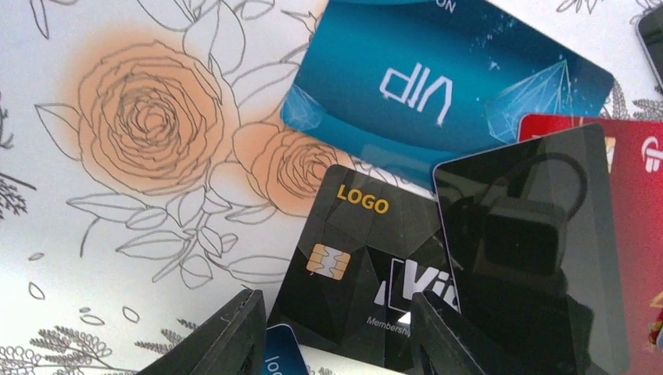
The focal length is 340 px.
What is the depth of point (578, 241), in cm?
10.5
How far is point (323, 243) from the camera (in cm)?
9.7
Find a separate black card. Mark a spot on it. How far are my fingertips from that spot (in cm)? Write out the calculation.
Where the fingertips would meet: at (339, 308), depth ≈ 9.5 cm
Separate black card: at (369, 258), depth ≈ 9.9 cm
Forward = object depth - fingertip depth = 9.9 - 9.5 = 0.4 cm
Right of the fingertips ≈ 0.9 cm
Down from the fingertips ≈ -1.3 cm
Distance = √(forward² + right² + down²) = √(0.4² + 0.9² + (-1.3)²) = 1.6 cm
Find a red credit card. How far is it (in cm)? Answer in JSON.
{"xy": [634, 137], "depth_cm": 10.2}
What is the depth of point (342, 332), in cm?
10.2
